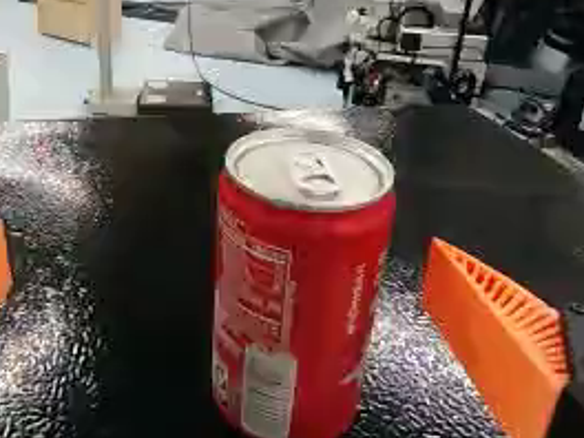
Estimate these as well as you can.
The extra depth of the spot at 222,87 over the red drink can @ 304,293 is 260 cm.
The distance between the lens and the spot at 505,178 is 41 cm.
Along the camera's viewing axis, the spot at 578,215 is 37 cm out.
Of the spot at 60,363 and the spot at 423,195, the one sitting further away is the spot at 423,195.
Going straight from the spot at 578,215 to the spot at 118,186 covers 30 cm.
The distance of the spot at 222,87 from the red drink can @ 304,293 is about 273 cm.
